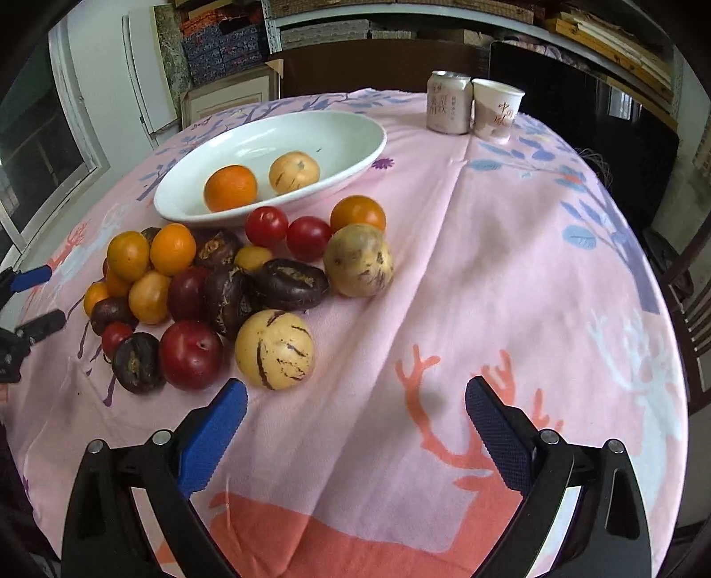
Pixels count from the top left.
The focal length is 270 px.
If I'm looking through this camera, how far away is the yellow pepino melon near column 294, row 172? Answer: 19.4 centimeters
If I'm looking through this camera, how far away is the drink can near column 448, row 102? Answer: 27.4 centimeters
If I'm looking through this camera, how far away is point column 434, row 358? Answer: 13.4 centimeters
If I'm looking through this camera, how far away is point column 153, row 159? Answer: 39.5 centimeters
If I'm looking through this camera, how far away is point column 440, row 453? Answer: 10.8 centimeters
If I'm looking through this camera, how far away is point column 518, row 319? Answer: 14.2 centimeters
